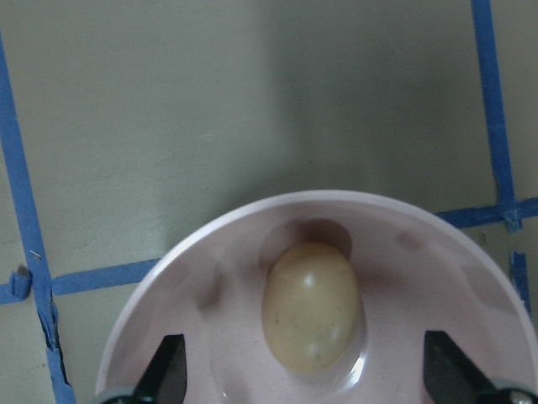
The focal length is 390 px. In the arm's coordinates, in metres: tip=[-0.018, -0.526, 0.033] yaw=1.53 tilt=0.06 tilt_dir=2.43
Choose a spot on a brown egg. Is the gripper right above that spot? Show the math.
Brown egg: pixel (312, 307)
Spot straight below the gripper: (301, 342)
Offset right in the picture ≈ 0.004 m
Offset up in the picture ≈ 0.014 m
Picture right, in the arm's axes = (cos(yaw), sin(yaw)) = (cos(1.53), sin(1.53)) = (0.041, 0.999)
Picture up, in the arm's axes = (-sin(yaw), cos(yaw)) = (-0.999, 0.041)
Move = offset right × picture right + offset up × picture up = 0.004 × (0.041, 0.999) + 0.014 × (-0.999, 0.041) = (-0.014, 0.005) m
Goal = tip + move = (-0.018, -0.526) + (-0.014, 0.005) = (-0.032, -0.521) m
Distance to move = √((-0.014)² + 0.005²) = 0.015 m
Lined up (within 0.02 m)? 0.015 < 0.02, so yes
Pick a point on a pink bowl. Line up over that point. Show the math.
Pink bowl: pixel (210, 261)
Spot straight below the gripper: (301, 342)
Offset right in the picture ≈ -0.038 m
Offset up in the picture ≈ 0.032 m
Picture right, in the arm's axes = (cos(yaw), sin(yaw)) = (cos(1.53), sin(1.53)) = (0.041, 0.999)
Picture up, in the arm's axes = (-sin(yaw), cos(yaw)) = (-0.999, 0.041)
Move = offset right × picture right + offset up × picture up = -0.038 × (0.041, 0.999) + 0.032 × (-0.999, 0.041) = (-0.034, -0.037) m
Goal = tip + move = (-0.018, -0.526) + (-0.034, -0.037) = (-0.052, -0.563) m
Distance to move = √((-0.034)² + (-0.037)²) = 0.050 m
Lined up before the move (within 0.02 m)? 0.050 ≥ 0.02, so no
